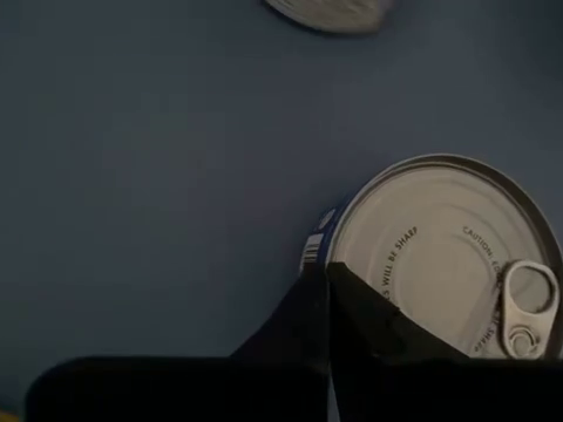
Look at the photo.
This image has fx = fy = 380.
Operator: Camera-to-point at (122, 349) range?
[A] 13.6cm [B] 4.6cm [C] 23.2cm [D] 7.9cm
Robot: [A]
Operator: The point at (55, 265) nearer to the lens than the point at (528, 138)?
[A] No [B] Yes
Robot: [B]
Operator: I'd like the distance from the camera to the point at (133, 216).
[A] 29.7cm [B] 20.8cm [C] 10.2cm [D] 14.6cm
Robot: [D]
Operator: Tell me the distance from the viewpoint to the point at (300, 182).
[A] 15.6cm [B] 28.4cm
Robot: [A]
Operator: What's the z-distance of the point at (192, 124) from the camera?
[A] 22.6cm [B] 32.6cm [C] 15.6cm [D] 10.8cm
Robot: [C]
